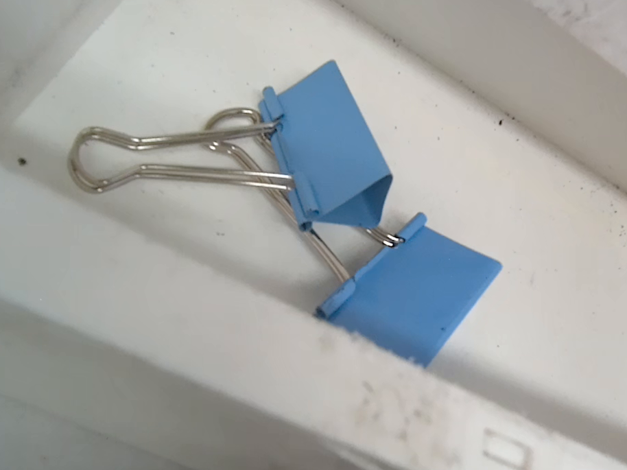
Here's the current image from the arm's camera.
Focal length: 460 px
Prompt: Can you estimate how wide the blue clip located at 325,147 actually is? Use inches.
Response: 1.1

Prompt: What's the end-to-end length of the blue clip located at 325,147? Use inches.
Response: 1.9

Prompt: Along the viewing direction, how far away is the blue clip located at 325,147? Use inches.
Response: 5.4

